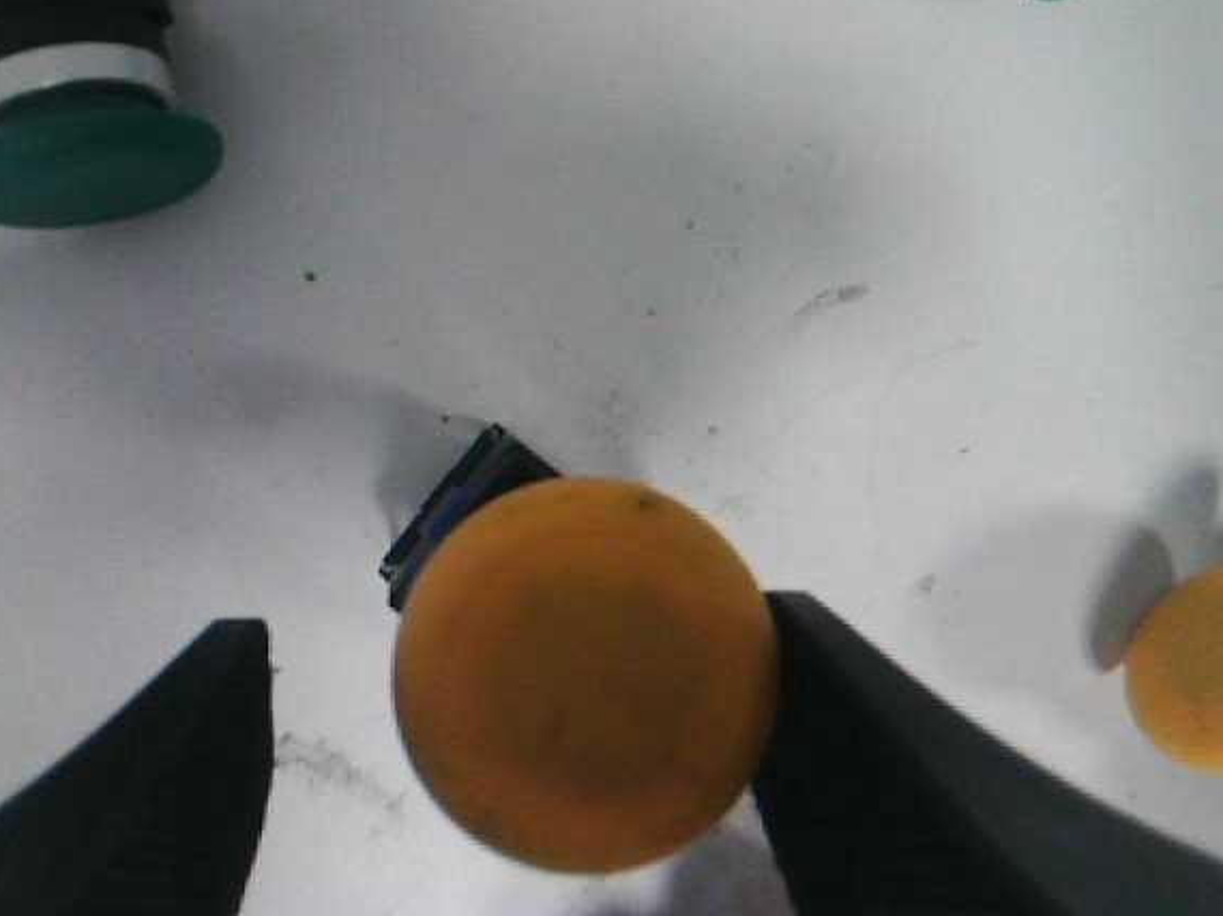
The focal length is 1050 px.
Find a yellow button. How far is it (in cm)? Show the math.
Position in the image: (584, 674)
Edges: (496, 850), (640, 485)
Size in the image = √((640 − 496)² + (850 − 485)²) = 392 px
Real size ≈ 3.9 cm
Depth = focal length × real size ÷ size in the image = 1050 × 3.9 ÷ 392 = 10.4 cm
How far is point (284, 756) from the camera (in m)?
0.18
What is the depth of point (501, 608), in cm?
10.4
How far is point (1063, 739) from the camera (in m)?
0.19
